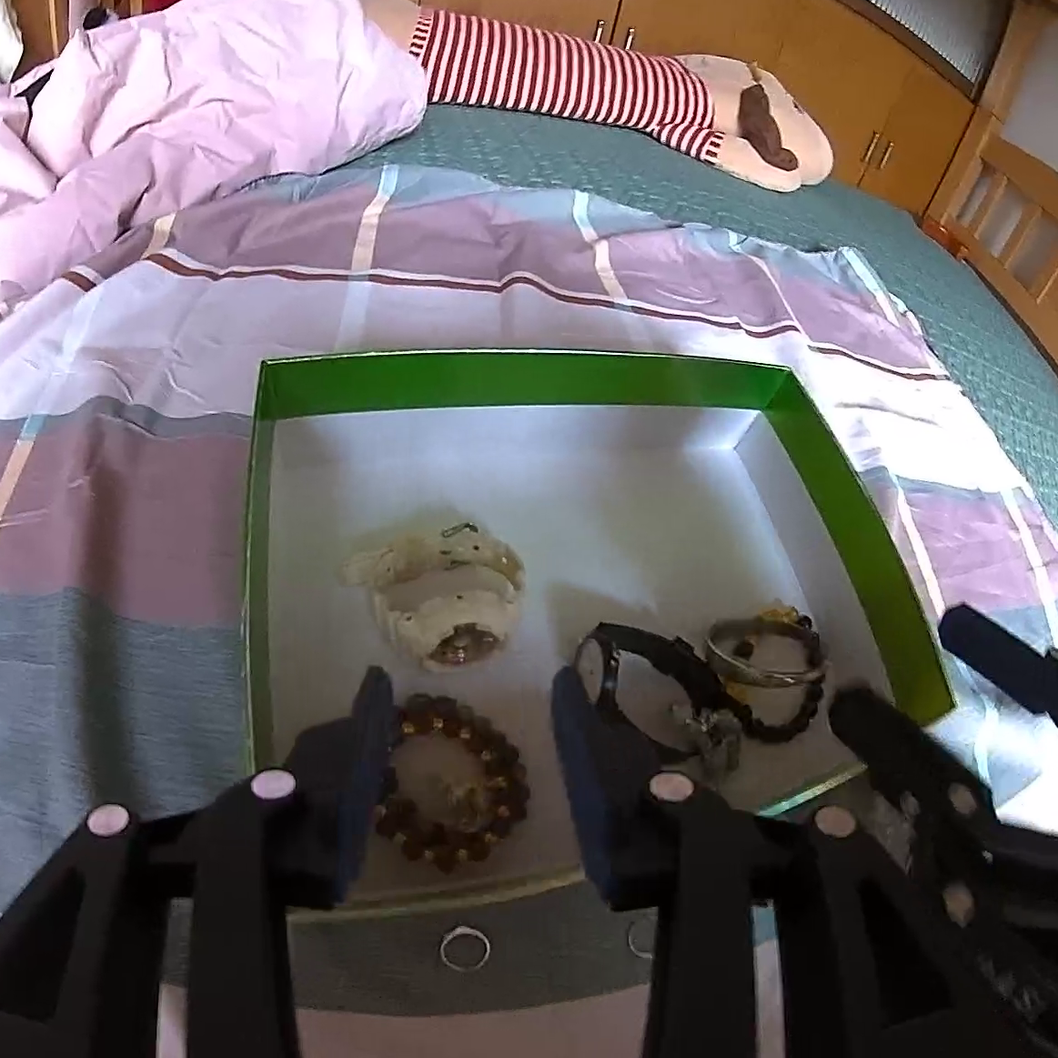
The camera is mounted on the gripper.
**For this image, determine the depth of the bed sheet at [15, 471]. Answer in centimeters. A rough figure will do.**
25

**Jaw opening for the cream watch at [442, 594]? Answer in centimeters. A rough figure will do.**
6

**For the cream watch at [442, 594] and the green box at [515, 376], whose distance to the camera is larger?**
green box

